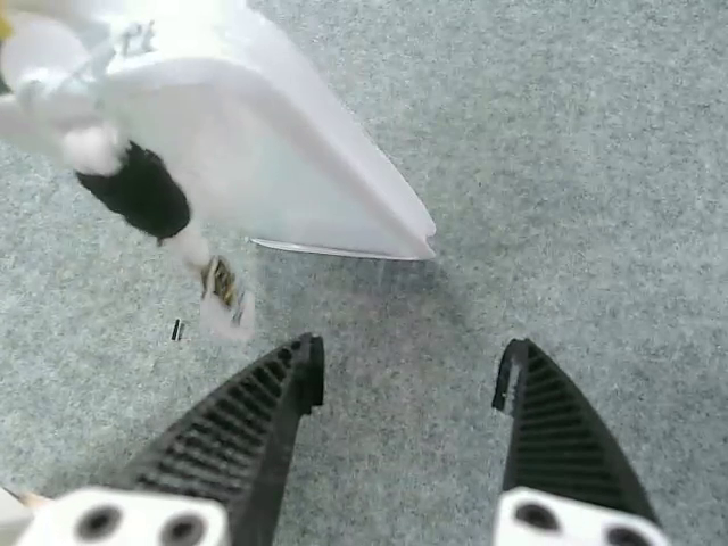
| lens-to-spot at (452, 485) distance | 0.262 m |
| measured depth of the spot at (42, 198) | 0.353 m |
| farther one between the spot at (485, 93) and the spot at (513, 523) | the spot at (485, 93) |
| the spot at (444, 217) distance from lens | 0.308 m |
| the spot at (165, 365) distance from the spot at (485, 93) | 0.259 m |
